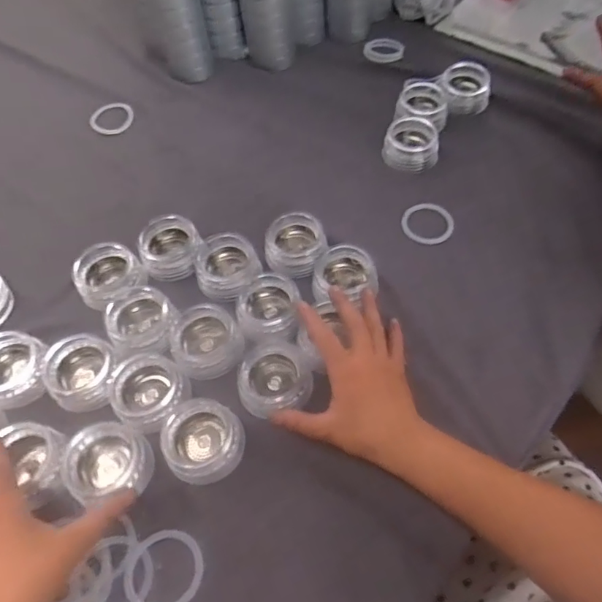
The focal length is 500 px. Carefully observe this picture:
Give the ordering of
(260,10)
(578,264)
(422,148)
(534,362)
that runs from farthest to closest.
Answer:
1. (260,10)
2. (422,148)
3. (578,264)
4. (534,362)

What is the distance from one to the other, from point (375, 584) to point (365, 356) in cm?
16.8

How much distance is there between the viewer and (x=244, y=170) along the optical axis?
626 mm

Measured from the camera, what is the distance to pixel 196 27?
2.112ft

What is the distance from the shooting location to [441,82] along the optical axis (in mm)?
626

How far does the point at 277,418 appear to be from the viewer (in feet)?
1.332

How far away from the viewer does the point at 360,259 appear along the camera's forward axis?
487 mm

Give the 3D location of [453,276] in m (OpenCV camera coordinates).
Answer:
(0.154, -0.025, 0.496)

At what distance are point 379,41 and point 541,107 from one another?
9.59 inches

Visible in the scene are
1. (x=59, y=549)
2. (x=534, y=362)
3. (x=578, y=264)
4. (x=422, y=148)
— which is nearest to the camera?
(x=59, y=549)

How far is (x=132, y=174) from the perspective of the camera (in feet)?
2.071

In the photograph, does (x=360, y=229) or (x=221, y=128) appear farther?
(x=221, y=128)

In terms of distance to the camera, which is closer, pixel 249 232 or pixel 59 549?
pixel 59 549

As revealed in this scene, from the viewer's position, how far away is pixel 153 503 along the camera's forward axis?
41.5 cm

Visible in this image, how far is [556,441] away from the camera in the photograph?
0.643 meters

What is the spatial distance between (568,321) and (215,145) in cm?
46.1

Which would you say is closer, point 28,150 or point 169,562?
point 169,562

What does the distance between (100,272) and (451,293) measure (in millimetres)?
353

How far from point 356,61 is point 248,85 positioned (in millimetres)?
164

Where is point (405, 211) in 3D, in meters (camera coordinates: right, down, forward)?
(0.114, -0.098, 0.538)

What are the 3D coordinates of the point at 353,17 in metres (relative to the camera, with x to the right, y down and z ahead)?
(0.074, -0.395, 0.692)

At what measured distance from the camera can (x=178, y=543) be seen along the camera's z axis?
1.280ft

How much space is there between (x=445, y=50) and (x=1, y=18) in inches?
30.90
